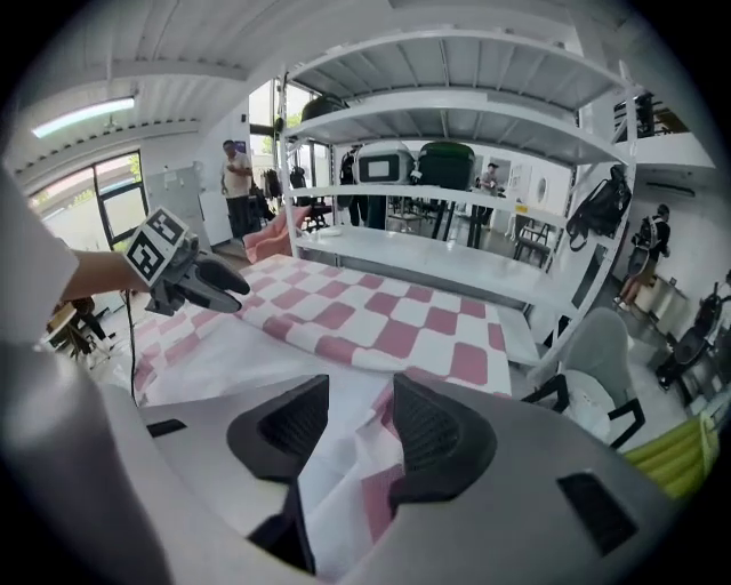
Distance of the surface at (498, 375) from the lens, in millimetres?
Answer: 222
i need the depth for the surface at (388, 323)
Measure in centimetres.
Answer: 33.9
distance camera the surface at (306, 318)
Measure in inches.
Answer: 13.8
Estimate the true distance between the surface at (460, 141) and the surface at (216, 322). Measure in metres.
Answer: 1.624
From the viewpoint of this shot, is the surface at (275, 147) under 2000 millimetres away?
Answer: Nope.
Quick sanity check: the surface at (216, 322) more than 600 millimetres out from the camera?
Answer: Nope.
